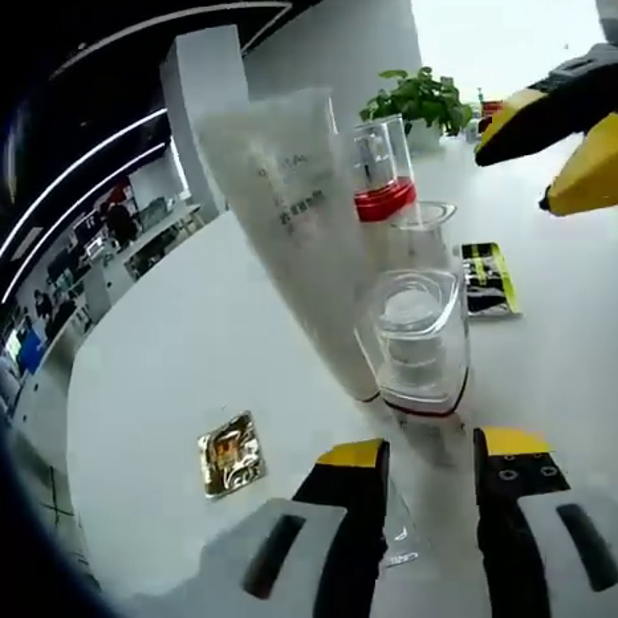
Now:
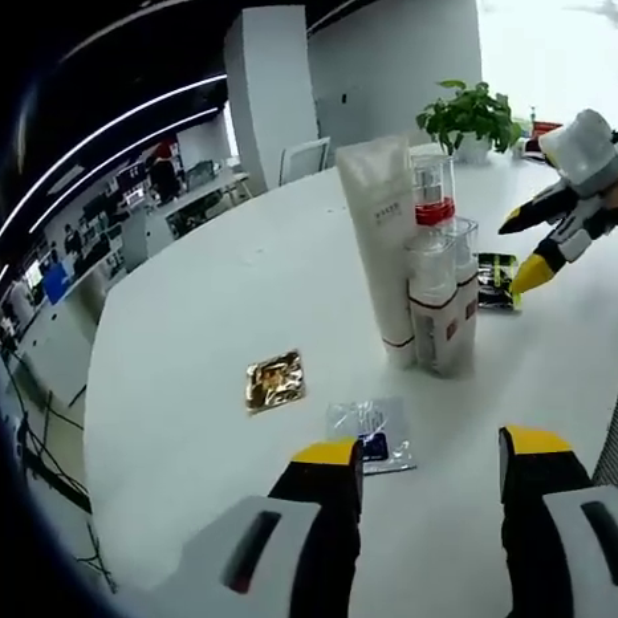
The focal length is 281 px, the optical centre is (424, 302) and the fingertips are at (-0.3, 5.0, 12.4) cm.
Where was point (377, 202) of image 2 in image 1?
[281, 190]
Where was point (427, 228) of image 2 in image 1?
[379, 225]
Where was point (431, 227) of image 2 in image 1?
[385, 222]
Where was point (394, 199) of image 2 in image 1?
[313, 186]
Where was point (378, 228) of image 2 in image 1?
[291, 235]
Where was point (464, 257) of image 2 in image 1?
[443, 260]
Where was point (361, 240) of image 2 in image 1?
[263, 254]
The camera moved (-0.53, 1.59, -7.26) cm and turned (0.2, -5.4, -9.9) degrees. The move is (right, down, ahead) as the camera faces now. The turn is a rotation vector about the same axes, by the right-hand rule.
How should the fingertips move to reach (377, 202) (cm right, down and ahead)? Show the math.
Match in image 1: (281, 190)
Lens distortion: too large to triangulate
Depth: about 15.7 cm
Right of the camera: about -2.8 cm
Down from the camera: about -5.9 cm
Offset = (right, down, depth) - fingertips = (-2.8, -5.9, 15.7) - (-0.3, 5.0, 12.4) = (-2.5, -10.9, 3.3) cm
Between the fingers? no
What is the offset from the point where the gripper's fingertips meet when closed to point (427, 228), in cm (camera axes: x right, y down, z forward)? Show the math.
Match in image 1: (379, 225)
Lens distortion: small
With the camera's turn undone = (379, 225) rotated by (-0.2, 5.4, 9.9) degrees = (419, 222)
Shift in x = 419 - 427 = -8 px, too small to triangulate
Depth: about 20.0 cm
Right of the camera = (x - centre x) * depth / focal length = (427 - 424) * 20.0 / 281 = 0.2 cm
Down from the camera = (y - centre y) * depth / focal length = (228 - 302) * 20.0 / 281 = -5.3 cm
Offset = (right, down, depth) - fingertips = (0.2, -5.3, 20.0) - (-0.3, 5.0, 12.4) = (0.5, -10.3, 7.6) cm
Between the fingers? no
